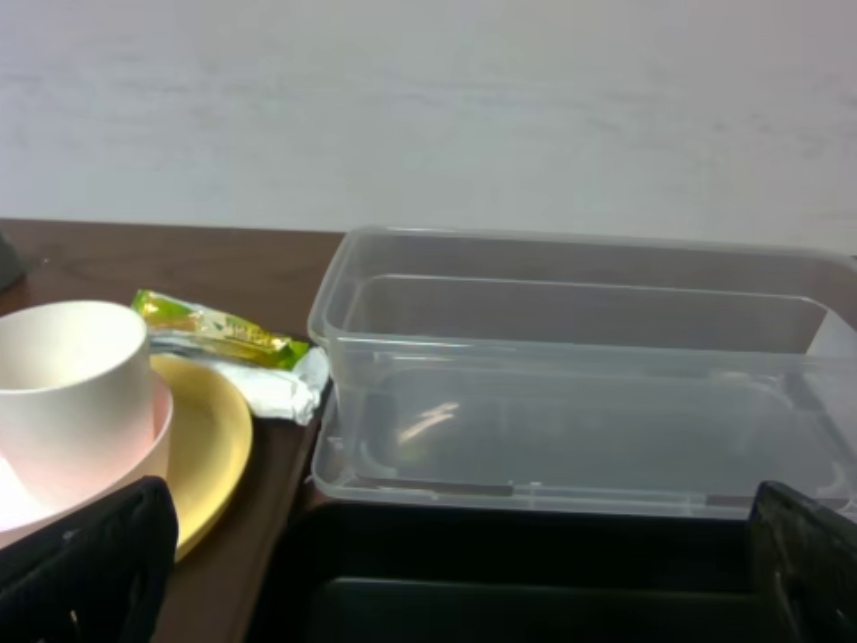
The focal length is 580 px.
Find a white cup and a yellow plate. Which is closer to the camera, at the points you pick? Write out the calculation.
White cup: pixel (63, 422), depth ≈ 24.0 cm
Yellow plate: pixel (211, 447), depth ≈ 31.2 cm
Comparison: 24.0 < 31.2
Closer to the camera: white cup
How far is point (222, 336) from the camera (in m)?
0.385
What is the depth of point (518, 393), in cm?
28.3
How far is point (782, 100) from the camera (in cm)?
54.2
